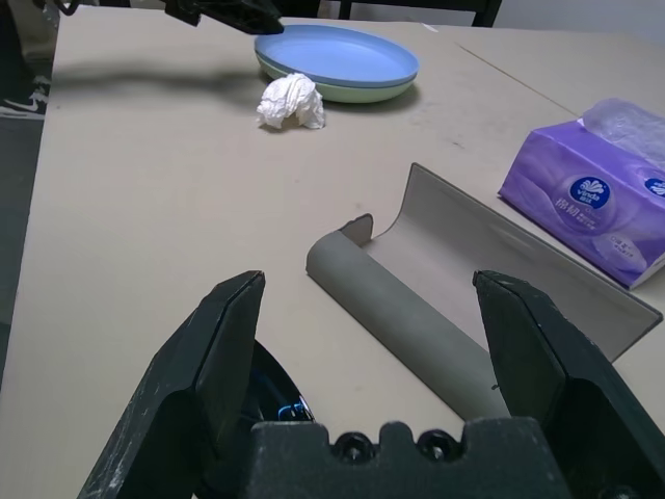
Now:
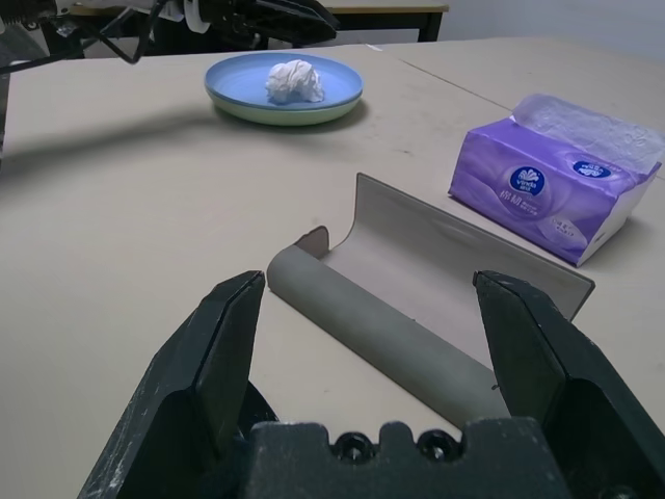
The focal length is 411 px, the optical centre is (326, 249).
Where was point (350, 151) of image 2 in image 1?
[398, 136]
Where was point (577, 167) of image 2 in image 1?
[649, 185]
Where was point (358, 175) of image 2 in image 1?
[413, 165]
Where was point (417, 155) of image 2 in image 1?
[467, 148]
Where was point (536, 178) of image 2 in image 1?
[601, 190]
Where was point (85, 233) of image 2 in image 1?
[125, 191]
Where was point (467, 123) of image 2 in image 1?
[523, 121]
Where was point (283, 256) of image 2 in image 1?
[325, 241]
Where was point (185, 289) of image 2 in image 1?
[221, 262]
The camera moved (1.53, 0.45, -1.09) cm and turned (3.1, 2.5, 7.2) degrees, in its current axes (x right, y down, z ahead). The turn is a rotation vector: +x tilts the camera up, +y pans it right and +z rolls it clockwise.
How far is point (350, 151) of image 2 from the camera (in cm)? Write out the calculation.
Same point in image 1: (398, 136)
Lens distortion: small
With the camera's turn undone = (398, 136) rotated by (-3.1, -2.5, -7.2) degrees = (366, 153)
Shift in x = 366 - 350 = 16 px
Pixels from centre = 366 - 326 = 40 px
Depth = (focal length * move right - pixels from centre * move ahead) / shift = (411 * 1.53 - 40 * (-1.09)) / 16 = (628.83 - (-43.6)) / 16 = 672.43 / 16 = 42.0 cm
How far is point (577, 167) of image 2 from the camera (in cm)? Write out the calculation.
Same point in image 1: (649, 185)
Lens distortion: small
With the camera's turn undone = (649, 185) rotated by (-3.1, -2.5, -7.2) degrees = (610, 172)
Shift in x = 610 - 577 = 33 px
Pixels from centre = 610 - 326 = 284 px
Depth = (focal length * move right - pixels from centre * move ahead) / shift = (411 * 1.53 - 284 * (-1.09)) / 33 = (628.83 - (-309.56)) / 33 = 938.39 / 33 = 28.4 cm
